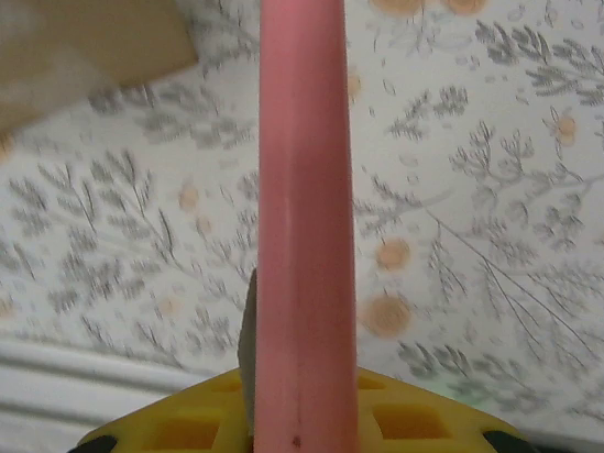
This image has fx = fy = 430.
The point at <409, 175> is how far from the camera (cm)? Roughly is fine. around 26 cm
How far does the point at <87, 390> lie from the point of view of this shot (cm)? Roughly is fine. around 26 cm
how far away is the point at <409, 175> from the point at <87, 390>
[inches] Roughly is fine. around 9 in
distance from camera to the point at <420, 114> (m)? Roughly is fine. around 0.26 m
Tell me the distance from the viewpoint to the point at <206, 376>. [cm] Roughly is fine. around 27 cm
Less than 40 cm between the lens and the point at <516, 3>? yes
